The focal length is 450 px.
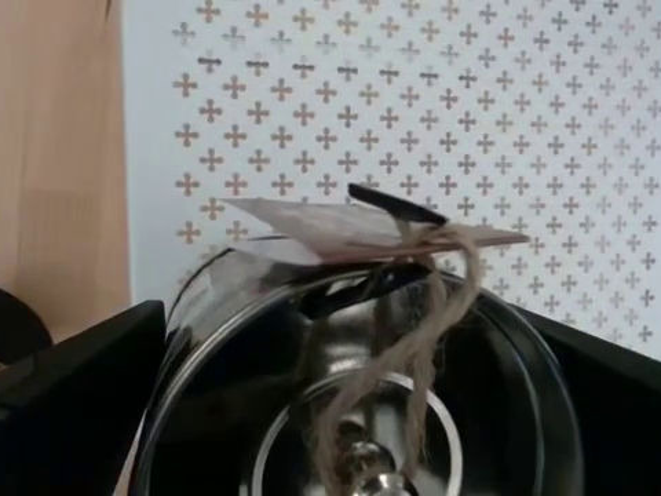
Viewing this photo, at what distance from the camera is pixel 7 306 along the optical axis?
0.797ft

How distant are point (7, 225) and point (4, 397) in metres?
0.253

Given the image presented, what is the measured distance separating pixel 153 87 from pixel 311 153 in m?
0.056

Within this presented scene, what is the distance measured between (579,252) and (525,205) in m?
0.033

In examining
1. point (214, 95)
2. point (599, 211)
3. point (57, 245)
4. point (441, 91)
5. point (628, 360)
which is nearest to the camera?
point (628, 360)

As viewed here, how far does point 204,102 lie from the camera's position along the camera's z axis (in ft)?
0.470

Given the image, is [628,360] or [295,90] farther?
[295,90]

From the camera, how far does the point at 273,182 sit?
15.3cm

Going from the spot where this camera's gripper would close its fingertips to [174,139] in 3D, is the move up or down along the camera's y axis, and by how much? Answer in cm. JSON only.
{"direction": "up", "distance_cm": 5.3}

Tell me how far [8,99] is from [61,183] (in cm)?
5.7

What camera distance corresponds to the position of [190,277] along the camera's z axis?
14.5 cm

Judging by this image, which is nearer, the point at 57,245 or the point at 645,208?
the point at 645,208

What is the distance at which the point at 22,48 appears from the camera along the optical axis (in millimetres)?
251

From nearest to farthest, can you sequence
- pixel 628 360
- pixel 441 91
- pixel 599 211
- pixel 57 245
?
pixel 628 360 < pixel 441 91 < pixel 599 211 < pixel 57 245

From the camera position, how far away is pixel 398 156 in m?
0.167

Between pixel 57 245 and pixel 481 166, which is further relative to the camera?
pixel 57 245

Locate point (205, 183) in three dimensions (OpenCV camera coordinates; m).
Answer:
(-0.042, -0.021, 0.146)

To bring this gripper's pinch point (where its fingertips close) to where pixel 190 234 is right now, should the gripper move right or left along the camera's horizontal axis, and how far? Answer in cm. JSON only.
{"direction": "left", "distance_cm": 4.7}

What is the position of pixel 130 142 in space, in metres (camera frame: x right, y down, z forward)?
(-0.064, -0.034, 0.136)

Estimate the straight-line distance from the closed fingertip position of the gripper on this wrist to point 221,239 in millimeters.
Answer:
58

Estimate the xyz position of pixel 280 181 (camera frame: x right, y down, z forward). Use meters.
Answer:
(-0.018, -0.023, 0.154)

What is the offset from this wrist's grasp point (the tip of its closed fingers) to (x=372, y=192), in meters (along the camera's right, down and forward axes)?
(0.014, -0.038, 0.053)

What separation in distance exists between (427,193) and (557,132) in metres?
0.062

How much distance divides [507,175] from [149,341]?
148 mm

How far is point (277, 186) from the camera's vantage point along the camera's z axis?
154 millimetres

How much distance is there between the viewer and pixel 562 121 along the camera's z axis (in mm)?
188

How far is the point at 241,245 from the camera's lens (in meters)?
0.147
